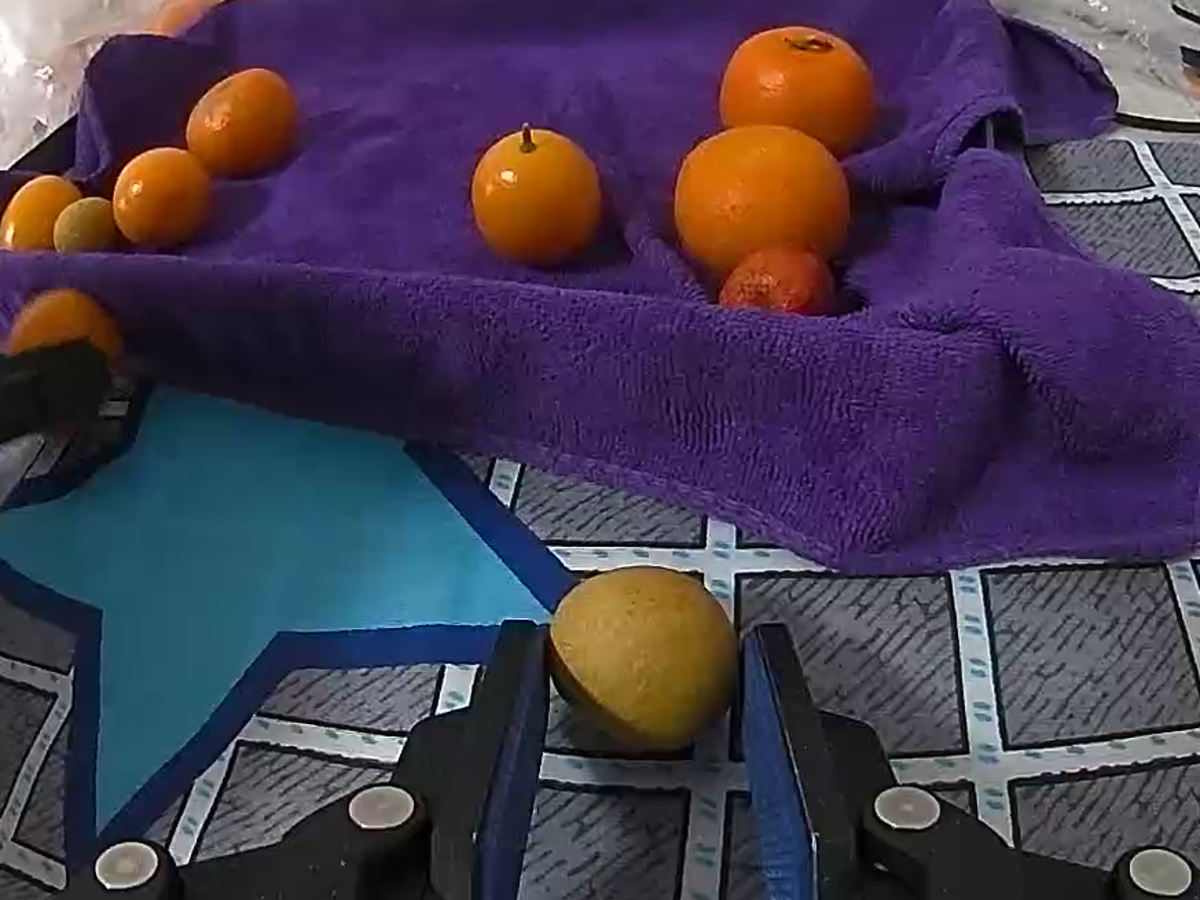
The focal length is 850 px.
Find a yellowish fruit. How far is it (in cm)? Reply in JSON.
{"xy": [638, 640], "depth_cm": 10.9}
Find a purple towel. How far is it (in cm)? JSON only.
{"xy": [1005, 393], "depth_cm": 12.5}
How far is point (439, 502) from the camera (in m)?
0.162
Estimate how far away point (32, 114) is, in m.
0.313
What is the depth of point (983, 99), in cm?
18.1
